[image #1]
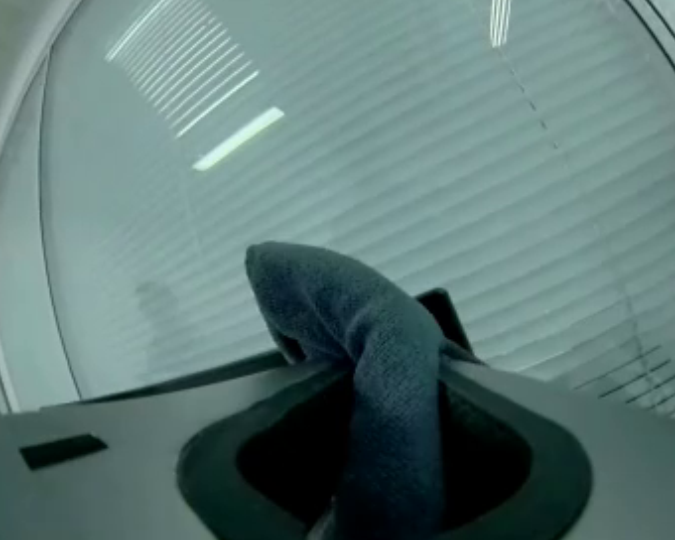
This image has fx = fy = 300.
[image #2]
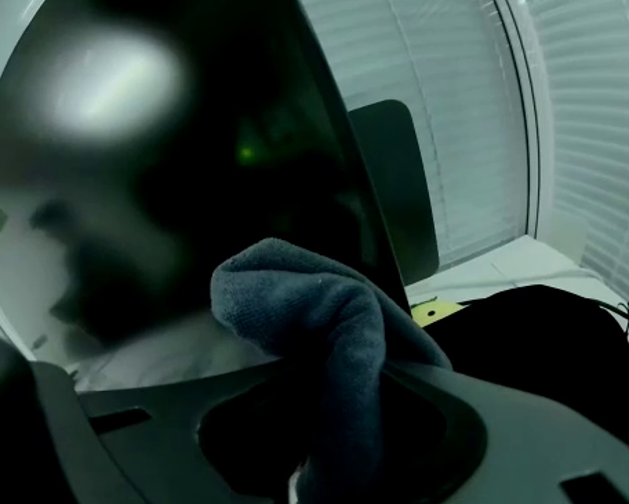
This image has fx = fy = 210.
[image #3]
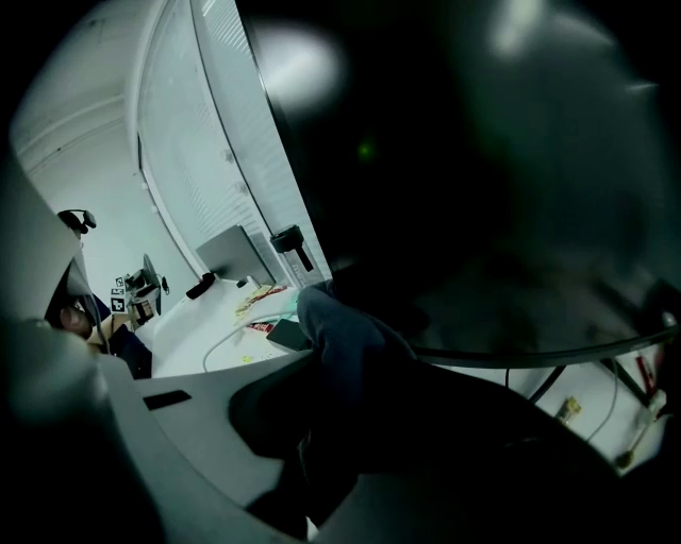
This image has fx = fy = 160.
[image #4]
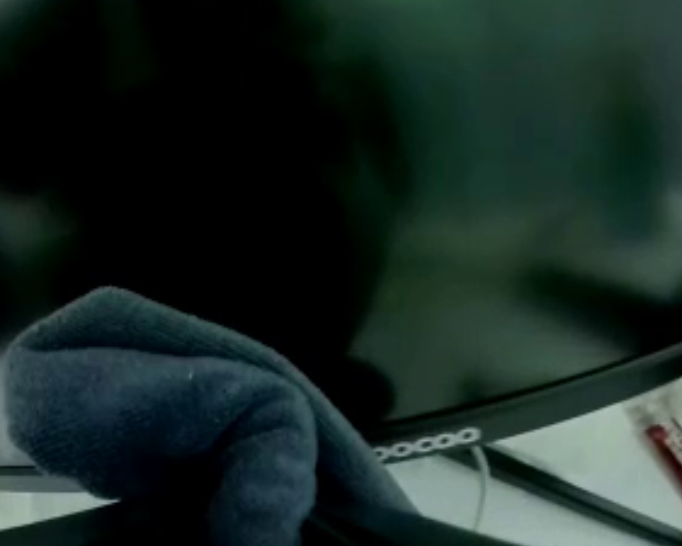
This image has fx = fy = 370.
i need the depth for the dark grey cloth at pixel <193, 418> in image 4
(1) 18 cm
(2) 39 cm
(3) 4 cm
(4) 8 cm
4

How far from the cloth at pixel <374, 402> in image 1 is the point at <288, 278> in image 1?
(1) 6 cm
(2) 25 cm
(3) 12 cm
1

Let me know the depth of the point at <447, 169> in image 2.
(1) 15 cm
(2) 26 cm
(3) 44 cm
2

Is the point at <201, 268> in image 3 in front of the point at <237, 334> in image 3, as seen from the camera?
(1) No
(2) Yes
1

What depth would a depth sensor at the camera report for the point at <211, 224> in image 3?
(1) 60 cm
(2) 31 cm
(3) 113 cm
1

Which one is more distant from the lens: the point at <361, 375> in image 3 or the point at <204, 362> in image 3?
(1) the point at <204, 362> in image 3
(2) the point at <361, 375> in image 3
1

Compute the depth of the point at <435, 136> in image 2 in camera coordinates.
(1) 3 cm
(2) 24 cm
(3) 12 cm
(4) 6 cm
2

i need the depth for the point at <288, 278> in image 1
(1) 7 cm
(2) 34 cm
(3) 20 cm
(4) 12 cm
4

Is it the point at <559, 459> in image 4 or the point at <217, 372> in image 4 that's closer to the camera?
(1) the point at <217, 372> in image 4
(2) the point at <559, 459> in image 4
1

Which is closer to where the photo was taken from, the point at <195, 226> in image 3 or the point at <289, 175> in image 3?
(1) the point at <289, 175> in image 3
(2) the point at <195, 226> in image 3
1

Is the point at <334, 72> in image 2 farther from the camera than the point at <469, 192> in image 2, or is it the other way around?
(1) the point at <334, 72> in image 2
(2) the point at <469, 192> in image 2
2

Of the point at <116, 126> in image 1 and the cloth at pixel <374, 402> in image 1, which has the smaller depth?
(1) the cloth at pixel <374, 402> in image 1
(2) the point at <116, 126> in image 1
1

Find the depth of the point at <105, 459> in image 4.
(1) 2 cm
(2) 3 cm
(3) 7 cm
3

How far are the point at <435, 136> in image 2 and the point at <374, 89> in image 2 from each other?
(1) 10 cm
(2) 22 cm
1

